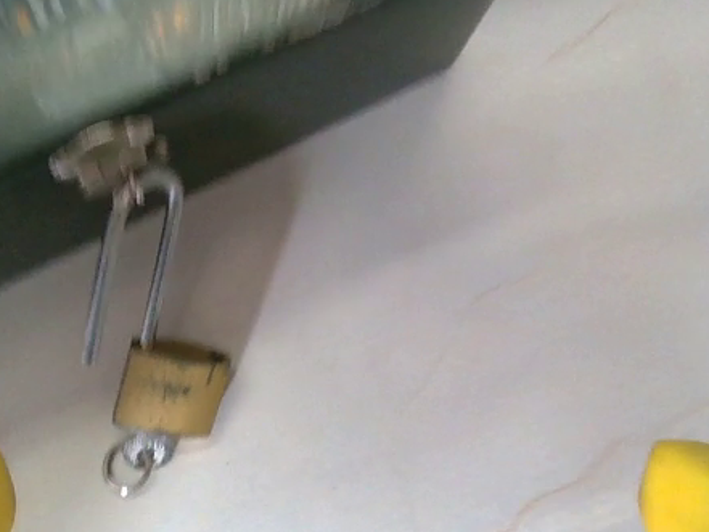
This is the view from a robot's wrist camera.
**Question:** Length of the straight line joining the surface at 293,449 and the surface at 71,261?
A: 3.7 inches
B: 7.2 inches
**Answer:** A: 3.7 inches

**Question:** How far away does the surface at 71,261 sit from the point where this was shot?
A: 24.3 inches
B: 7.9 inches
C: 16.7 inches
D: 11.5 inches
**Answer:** B: 7.9 inches

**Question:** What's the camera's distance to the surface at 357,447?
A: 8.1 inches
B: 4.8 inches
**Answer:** A: 8.1 inches

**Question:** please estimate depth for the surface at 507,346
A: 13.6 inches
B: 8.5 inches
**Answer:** B: 8.5 inches

